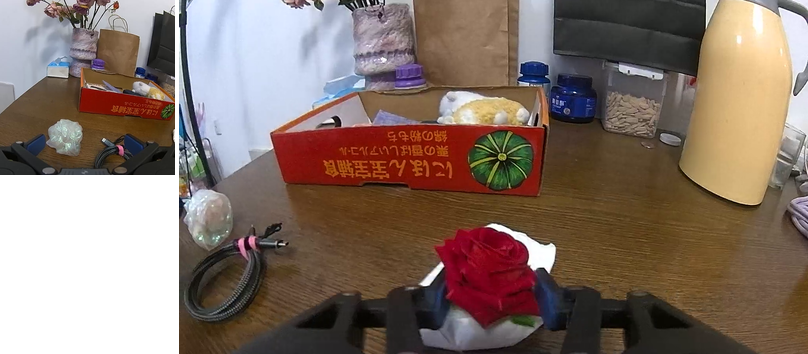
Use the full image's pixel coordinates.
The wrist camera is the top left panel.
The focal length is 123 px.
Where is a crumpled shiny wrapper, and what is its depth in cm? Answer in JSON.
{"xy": [65, 137], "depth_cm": 18.1}
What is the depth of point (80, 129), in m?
0.20
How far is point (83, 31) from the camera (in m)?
0.46
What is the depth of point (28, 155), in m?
0.07
